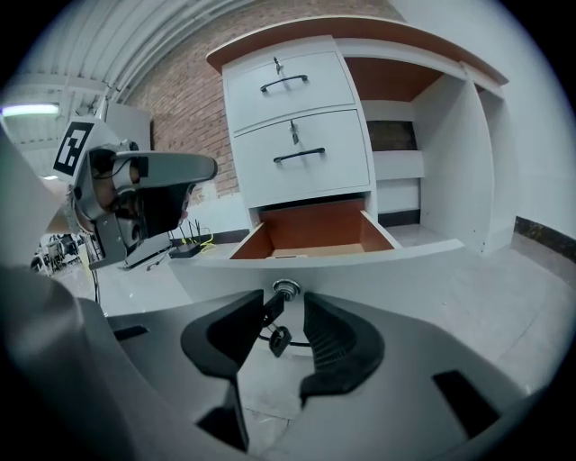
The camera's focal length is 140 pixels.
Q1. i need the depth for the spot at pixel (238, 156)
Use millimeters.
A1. 311

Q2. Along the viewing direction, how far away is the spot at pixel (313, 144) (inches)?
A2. 10.6

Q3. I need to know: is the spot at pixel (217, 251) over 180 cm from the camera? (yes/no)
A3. No.

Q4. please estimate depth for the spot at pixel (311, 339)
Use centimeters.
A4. 9.1

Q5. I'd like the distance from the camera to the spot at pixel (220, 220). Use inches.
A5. 38.6

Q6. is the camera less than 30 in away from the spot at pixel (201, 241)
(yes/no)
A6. No.

